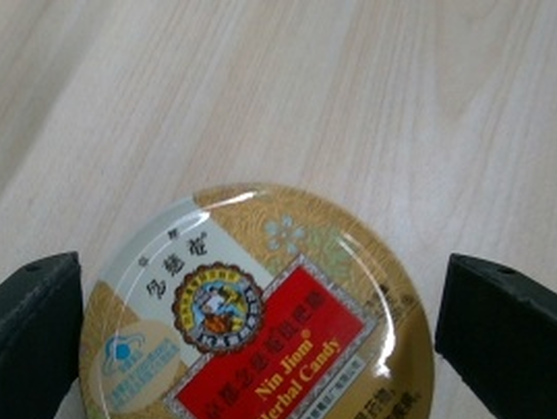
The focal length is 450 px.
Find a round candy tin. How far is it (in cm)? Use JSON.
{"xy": [255, 345], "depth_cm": 8.9}
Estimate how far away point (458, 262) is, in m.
0.09
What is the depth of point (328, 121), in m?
0.13
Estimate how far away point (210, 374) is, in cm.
8.6
